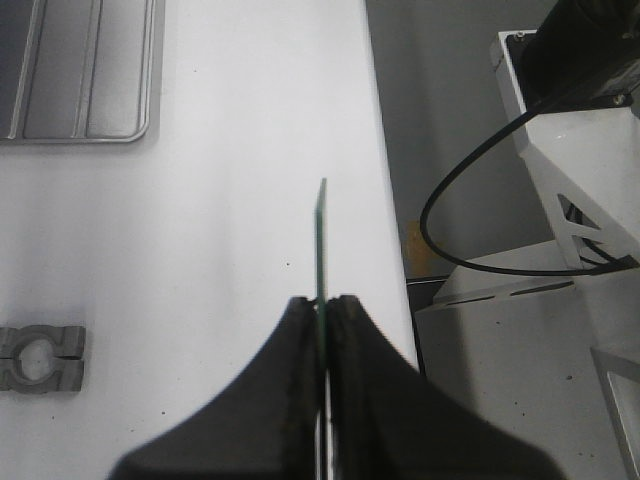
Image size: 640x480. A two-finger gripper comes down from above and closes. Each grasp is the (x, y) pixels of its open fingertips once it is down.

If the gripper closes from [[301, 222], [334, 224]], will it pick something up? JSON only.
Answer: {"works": true}

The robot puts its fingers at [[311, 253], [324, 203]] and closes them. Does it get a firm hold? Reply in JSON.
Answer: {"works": false, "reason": "too_narrow"}

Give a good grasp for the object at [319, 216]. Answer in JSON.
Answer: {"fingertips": [[299, 226], [337, 230]]}

